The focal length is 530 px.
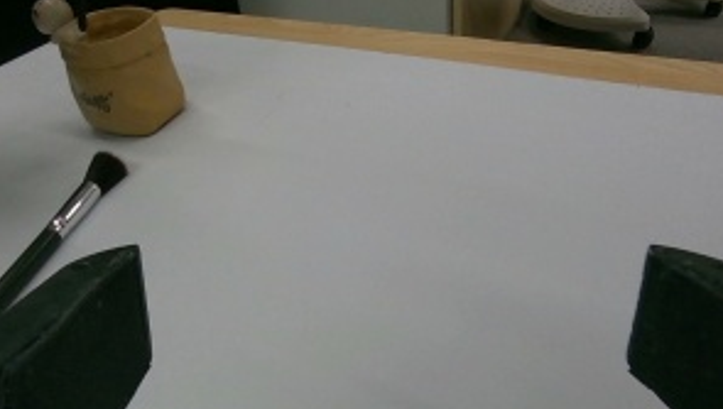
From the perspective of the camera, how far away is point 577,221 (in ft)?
0.939

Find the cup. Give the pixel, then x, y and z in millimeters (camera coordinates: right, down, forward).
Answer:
(121,72), at (-171, -94, 376)

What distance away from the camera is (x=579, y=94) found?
0.389 meters

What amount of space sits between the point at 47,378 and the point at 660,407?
0.214 m

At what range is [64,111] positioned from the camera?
46.1cm

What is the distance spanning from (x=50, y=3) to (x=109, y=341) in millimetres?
378

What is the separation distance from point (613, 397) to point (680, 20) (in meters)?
2.068

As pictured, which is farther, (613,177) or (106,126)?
(106,126)

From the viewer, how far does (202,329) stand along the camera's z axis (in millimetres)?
253

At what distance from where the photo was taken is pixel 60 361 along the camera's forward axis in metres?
0.063

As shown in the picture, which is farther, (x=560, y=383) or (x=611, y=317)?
(x=611, y=317)

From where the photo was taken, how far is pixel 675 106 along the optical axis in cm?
36.2

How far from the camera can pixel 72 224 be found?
0.323 meters

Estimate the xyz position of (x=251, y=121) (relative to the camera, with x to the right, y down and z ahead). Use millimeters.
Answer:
(-85, -64, 410)

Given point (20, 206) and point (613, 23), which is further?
point (613, 23)

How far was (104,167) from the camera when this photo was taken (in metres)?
0.354

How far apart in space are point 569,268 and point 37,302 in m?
0.242

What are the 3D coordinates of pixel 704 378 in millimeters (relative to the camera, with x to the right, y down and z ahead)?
(50, 26, 78)
